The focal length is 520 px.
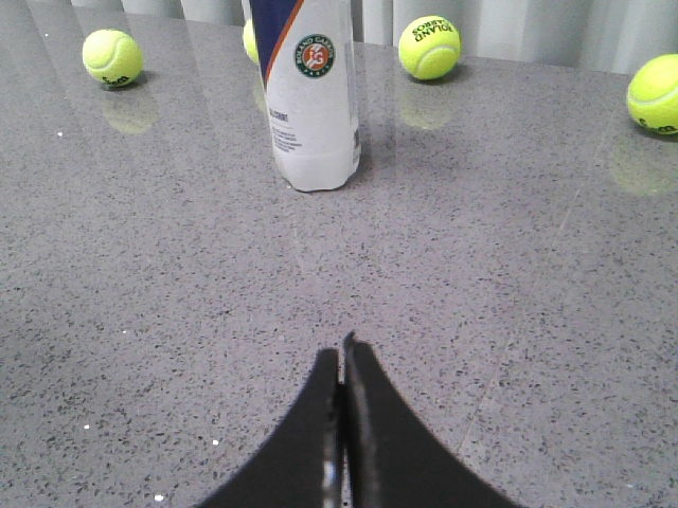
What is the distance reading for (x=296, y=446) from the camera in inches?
2.96

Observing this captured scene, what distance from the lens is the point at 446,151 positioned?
475 mm

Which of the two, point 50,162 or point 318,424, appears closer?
point 318,424

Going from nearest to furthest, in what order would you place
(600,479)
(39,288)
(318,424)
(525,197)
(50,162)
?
1. (318,424)
2. (600,479)
3. (39,288)
4. (525,197)
5. (50,162)

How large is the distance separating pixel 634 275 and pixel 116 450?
321 millimetres

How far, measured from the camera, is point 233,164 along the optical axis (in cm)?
48.7

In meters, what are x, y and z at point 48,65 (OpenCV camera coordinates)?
(-0.407, -0.250, 0.745)

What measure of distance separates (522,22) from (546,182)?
10.87 inches

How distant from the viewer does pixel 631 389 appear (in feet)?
0.89

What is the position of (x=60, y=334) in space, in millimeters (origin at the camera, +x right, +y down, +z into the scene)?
(-174, 59, 334)

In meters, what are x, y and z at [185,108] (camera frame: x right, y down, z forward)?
(-0.170, -0.151, 0.595)

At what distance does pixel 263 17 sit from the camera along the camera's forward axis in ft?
1.15

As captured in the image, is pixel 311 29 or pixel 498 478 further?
pixel 311 29

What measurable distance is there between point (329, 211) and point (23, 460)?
254 millimetres

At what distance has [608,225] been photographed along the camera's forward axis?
0.38m

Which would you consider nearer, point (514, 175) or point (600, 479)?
point (600, 479)

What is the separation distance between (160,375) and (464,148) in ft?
1.06

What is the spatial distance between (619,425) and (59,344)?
12.55 inches

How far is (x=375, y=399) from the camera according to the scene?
8.8cm

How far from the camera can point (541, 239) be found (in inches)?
14.53

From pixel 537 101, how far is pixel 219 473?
18.29 inches

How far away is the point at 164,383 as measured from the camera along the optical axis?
0.977 ft

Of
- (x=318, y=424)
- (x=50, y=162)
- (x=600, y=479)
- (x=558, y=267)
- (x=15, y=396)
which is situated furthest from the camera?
(x=50, y=162)
